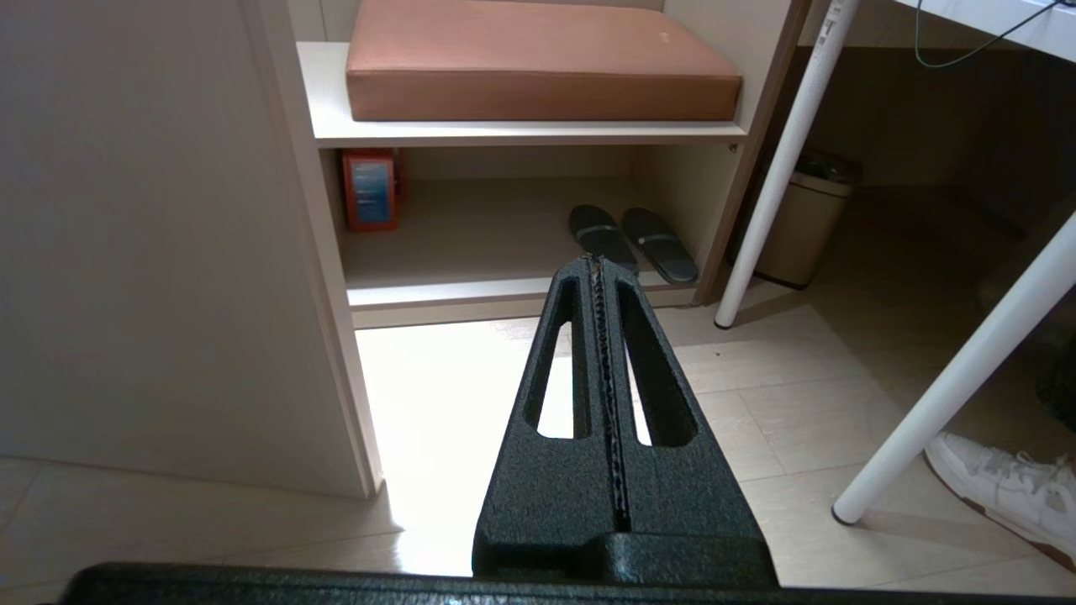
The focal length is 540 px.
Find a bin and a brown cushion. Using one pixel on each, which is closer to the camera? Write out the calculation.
Bin: at (824, 179), depth ≈ 118.6 cm
Brown cushion: at (454, 60), depth ≈ 90.3 cm
Compare the depths: 90.3 < 118.6
Closer: brown cushion
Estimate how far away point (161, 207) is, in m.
0.523
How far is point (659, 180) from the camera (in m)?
1.375
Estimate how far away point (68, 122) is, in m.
0.471
